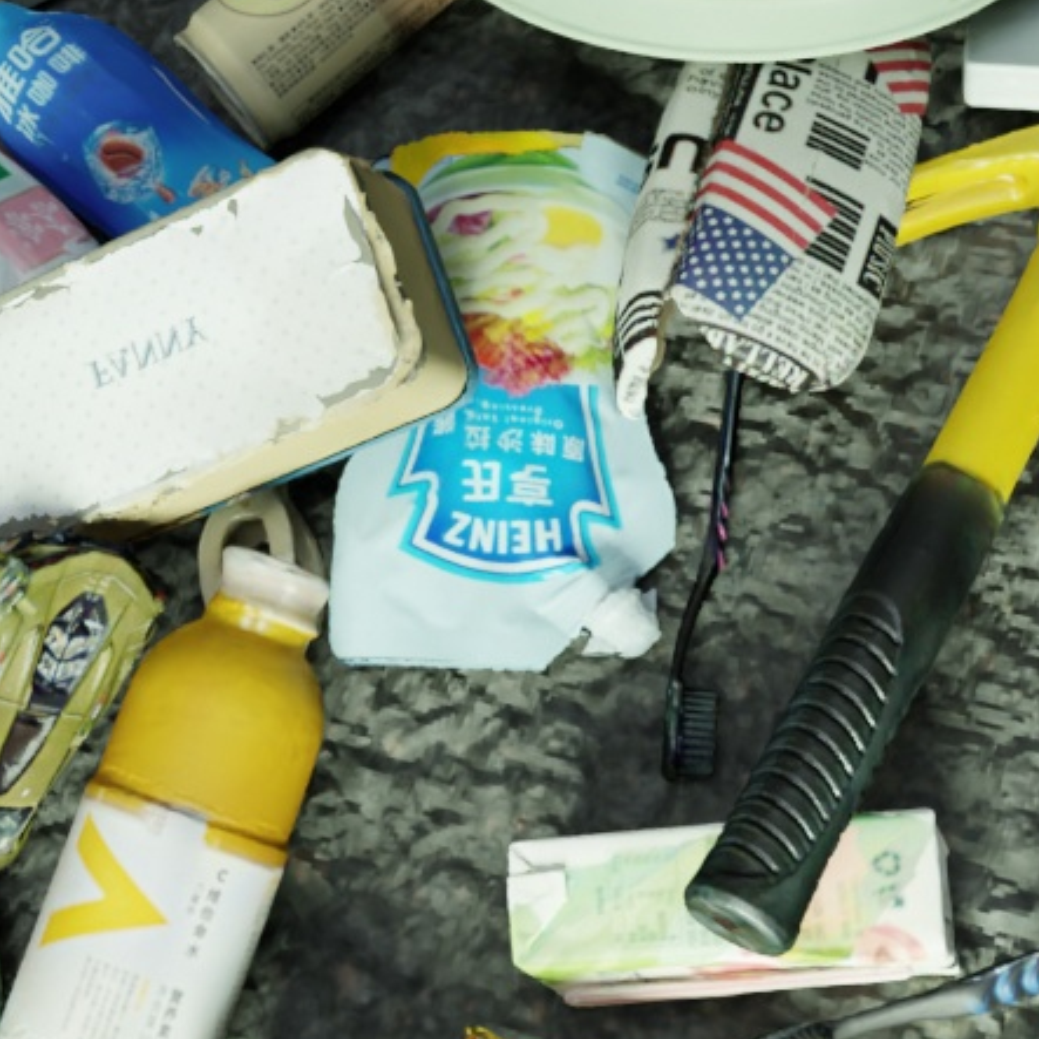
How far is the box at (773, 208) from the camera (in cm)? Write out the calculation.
Edge pixels: (925, 45), (620, 408)
True span ≈ 15.1 cm
Span in pixels = √((925 - 620)² + (408 - 45)²) = 474 px
Focal length ≈ 2150 px
Depth = focal length × true span / span in pixels = 2150 × 15.1 / 474 = 68.5 cm
